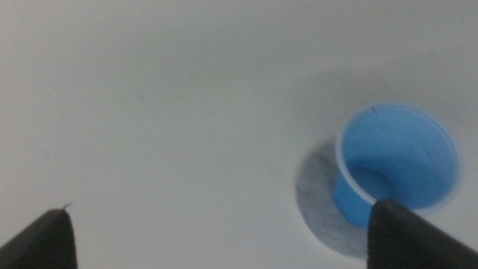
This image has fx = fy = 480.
How distant is the cup at pixel x=397, y=158 from the gripper fingertips in metres?
0.240m.

